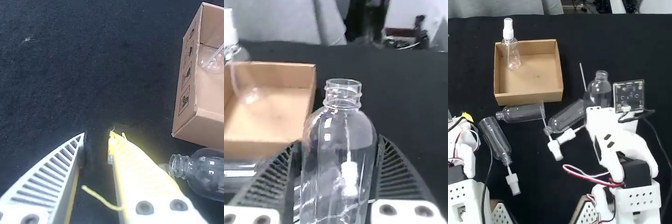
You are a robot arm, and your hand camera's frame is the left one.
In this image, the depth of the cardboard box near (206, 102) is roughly 9 in.
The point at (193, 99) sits 7 in from the camera.
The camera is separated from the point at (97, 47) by 10 in.
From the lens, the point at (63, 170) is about 4 in away.
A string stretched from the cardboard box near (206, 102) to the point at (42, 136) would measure 7 in.
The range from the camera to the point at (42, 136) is 8 in.
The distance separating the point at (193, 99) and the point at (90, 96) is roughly 4 in.
